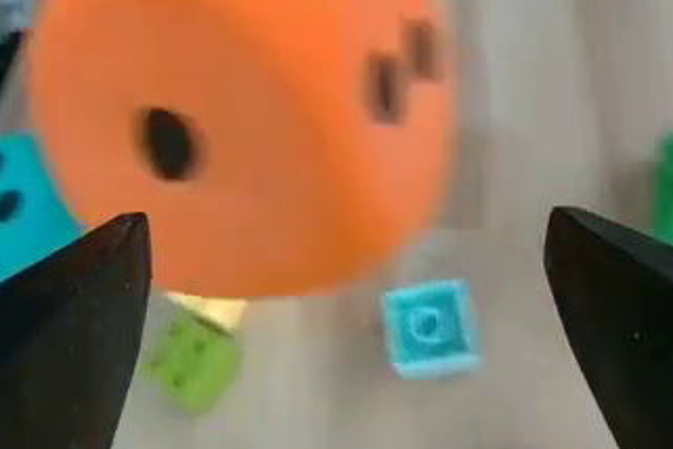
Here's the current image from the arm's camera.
From where this photo was taken, how far away is the bright blue block at (430, 311)? Measure in cm. Digits only. -> 27.4
Tell me if the bright blue block at (430, 311) is wider than 6 cm. Return a boolean. -> False
